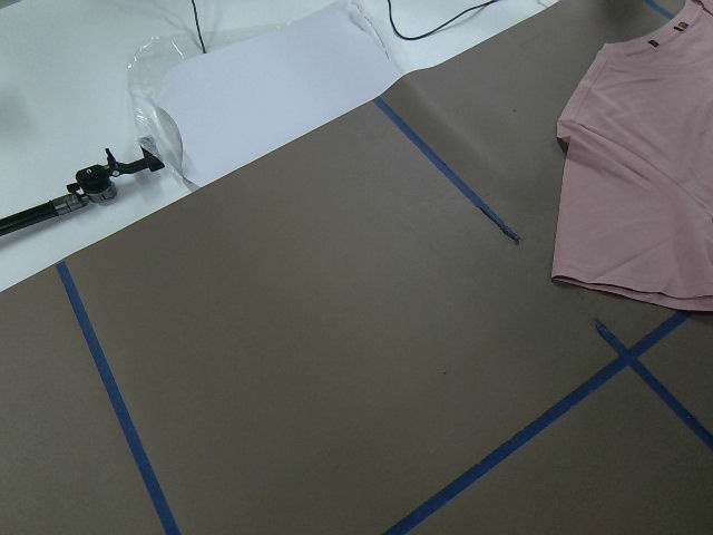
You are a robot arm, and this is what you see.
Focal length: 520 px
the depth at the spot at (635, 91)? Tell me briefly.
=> 61.8 cm or so.
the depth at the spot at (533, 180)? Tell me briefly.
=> 56.4 cm or so.
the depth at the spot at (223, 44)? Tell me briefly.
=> 85.4 cm or so.
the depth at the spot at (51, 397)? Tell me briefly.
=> 47.5 cm or so.
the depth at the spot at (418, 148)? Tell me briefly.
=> 59.4 cm or so.
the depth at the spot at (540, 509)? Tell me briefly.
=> 41.1 cm or so.
